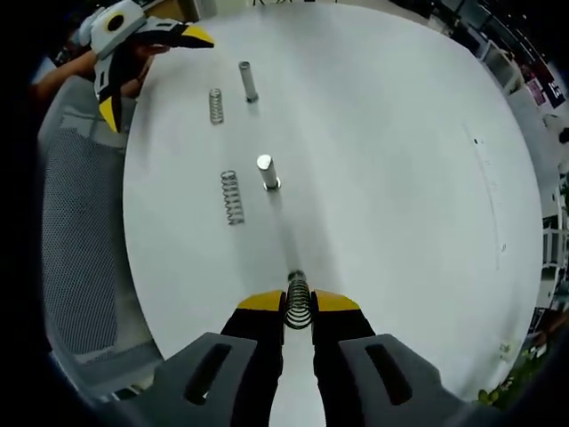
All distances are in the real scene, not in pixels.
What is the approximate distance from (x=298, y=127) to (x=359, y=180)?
0.287 ft

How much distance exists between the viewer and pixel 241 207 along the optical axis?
0.589ft

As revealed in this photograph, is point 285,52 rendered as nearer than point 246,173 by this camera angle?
No

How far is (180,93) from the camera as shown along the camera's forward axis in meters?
0.203

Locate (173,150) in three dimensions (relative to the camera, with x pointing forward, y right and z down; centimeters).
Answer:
(18.9, -14.3, -7.4)

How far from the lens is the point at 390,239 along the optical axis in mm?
177

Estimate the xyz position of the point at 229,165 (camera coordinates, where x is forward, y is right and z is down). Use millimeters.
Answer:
(186, -64, -49)

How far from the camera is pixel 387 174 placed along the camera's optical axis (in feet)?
0.615

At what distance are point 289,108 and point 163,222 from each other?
0.642ft

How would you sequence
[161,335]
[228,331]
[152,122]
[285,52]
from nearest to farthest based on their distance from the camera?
[228,331] → [161,335] → [152,122] → [285,52]

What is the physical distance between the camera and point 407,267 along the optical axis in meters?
0.172

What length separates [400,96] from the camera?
208 millimetres

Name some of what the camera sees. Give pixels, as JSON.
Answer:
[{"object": "held spring", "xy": [298, 307]}]

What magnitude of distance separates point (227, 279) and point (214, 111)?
19.5 centimetres

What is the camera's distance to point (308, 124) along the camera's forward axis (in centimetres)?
19.5

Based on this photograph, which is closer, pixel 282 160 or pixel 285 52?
pixel 282 160

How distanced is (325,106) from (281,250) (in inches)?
6.79

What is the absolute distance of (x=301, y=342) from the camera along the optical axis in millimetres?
159
